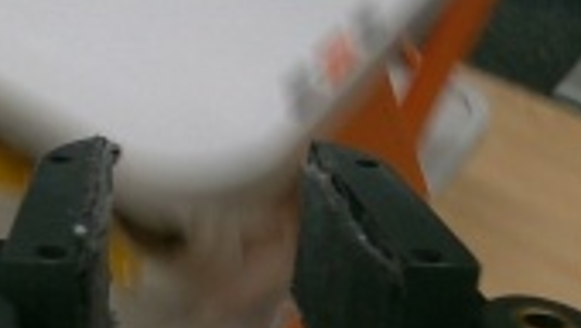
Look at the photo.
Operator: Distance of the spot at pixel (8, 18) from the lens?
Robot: 16.0 cm.
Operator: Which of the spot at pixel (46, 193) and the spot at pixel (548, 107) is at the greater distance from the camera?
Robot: The spot at pixel (548, 107).
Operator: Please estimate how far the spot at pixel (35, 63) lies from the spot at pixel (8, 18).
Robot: 1.8 cm.
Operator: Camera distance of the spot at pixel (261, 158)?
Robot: 14.1 cm.
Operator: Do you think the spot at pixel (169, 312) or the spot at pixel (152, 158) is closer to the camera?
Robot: The spot at pixel (152, 158).
